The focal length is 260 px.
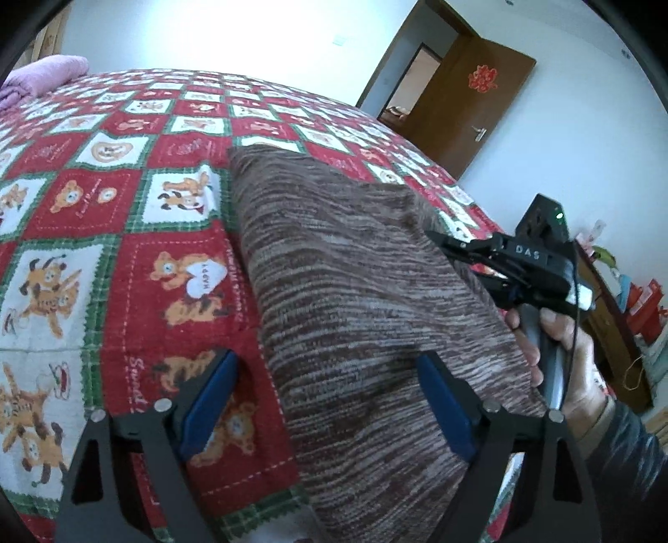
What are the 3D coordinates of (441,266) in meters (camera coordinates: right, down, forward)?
(0.090, -0.014, 0.186)

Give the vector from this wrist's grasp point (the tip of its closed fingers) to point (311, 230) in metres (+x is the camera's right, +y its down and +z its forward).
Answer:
(-0.008, -0.064, 0.006)

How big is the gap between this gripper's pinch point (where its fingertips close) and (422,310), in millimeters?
64

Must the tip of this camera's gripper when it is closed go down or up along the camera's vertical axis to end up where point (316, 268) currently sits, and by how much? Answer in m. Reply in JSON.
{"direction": "up", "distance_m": 0.042}

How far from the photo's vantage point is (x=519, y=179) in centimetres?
152.1

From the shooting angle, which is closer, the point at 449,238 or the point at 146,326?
the point at 146,326

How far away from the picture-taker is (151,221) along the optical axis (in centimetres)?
14.1

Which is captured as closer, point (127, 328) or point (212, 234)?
point (127, 328)

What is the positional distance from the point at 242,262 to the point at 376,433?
0.395ft

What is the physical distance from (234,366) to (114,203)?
157mm

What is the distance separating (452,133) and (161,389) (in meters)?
2.682

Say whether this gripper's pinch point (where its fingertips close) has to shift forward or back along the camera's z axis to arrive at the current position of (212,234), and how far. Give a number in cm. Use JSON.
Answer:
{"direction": "forward", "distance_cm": 2.5}

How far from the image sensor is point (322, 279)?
11.5 centimetres

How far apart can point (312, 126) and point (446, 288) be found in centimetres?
39.2

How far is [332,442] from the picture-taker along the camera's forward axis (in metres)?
0.088

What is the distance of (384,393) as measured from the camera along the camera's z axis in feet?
0.334

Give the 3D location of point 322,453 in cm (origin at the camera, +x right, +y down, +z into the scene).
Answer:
(-0.2, 6.8, 8.6)

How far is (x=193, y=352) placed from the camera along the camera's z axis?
10.4 cm

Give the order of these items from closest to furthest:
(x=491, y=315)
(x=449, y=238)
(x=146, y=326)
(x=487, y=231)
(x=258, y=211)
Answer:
(x=146, y=326)
(x=258, y=211)
(x=491, y=315)
(x=449, y=238)
(x=487, y=231)

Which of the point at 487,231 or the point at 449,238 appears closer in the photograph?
the point at 449,238

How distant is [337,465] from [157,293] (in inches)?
4.71

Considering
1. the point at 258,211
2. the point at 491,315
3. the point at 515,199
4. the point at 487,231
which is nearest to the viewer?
the point at 258,211

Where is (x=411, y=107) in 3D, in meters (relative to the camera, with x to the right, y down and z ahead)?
(1.431, -2.961, 3.368)

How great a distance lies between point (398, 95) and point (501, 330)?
4.526 metres

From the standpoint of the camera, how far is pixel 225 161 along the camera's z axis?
0.730ft

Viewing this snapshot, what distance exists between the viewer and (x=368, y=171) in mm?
337

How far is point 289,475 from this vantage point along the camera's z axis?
85mm
